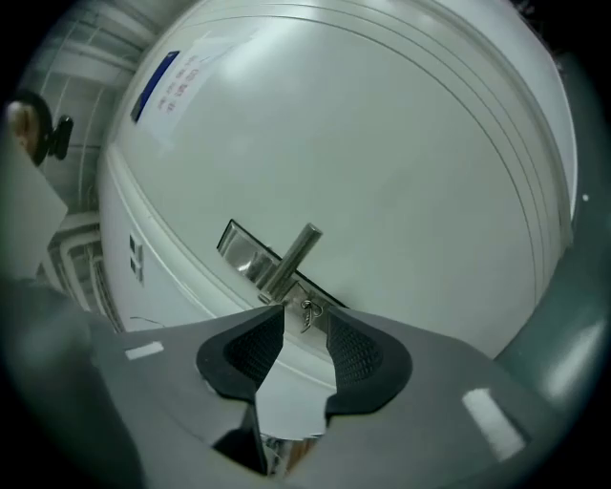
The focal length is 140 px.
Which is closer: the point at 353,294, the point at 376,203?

The point at 376,203

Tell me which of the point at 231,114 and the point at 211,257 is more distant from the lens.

The point at 211,257

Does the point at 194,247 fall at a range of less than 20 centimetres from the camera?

No

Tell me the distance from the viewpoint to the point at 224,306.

27.0 centimetres

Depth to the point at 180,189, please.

22.7 centimetres

